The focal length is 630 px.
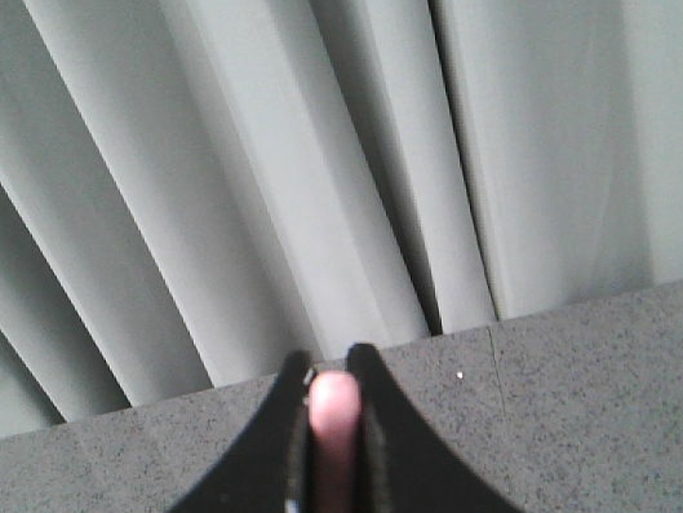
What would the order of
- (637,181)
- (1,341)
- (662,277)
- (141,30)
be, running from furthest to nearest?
(1,341) → (662,277) → (637,181) → (141,30)

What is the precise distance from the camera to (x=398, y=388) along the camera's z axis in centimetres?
9.7

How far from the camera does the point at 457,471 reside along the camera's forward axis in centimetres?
7.5

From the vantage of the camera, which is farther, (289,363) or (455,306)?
(455,306)

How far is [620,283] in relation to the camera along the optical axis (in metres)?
0.493

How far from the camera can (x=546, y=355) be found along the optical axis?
1.419 ft

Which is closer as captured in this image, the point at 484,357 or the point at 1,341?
the point at 484,357

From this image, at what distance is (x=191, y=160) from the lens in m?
0.467

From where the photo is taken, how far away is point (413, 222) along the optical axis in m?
0.467

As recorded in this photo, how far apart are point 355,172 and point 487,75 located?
108 mm

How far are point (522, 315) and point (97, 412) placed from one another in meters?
0.380

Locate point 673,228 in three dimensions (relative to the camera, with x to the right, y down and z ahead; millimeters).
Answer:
(243, -21, 475)

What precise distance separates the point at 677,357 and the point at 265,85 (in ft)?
1.006

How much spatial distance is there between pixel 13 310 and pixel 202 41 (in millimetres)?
275

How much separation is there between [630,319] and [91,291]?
404 mm

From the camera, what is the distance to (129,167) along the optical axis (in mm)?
447

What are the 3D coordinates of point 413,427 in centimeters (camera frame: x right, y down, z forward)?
(1.0, 2.2, 8.6)

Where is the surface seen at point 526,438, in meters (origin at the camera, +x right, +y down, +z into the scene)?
(0.106, 0.104, 0.377)

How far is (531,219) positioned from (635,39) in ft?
0.441

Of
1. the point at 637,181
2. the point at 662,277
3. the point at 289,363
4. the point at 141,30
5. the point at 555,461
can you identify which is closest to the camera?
the point at 289,363

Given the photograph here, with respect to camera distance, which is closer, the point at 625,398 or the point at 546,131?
the point at 625,398

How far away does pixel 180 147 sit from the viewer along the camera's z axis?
0.460m

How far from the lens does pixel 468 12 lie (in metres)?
0.384
